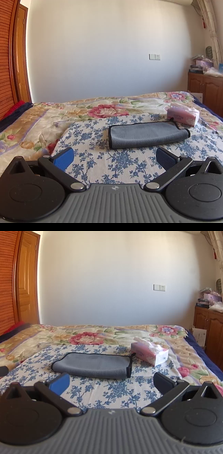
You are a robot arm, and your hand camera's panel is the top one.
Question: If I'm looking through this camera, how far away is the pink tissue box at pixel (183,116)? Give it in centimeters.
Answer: Estimated at 54.9 cm.

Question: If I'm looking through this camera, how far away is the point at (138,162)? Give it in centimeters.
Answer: Estimated at 34.2 cm.

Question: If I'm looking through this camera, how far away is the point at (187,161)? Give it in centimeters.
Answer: Estimated at 8.2 cm.

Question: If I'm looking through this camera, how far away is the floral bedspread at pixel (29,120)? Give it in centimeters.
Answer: Estimated at 67.2 cm.

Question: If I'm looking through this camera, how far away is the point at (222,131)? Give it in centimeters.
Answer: Estimated at 47.6 cm.

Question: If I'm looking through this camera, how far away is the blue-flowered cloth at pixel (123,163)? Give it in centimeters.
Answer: Estimated at 34.7 cm.

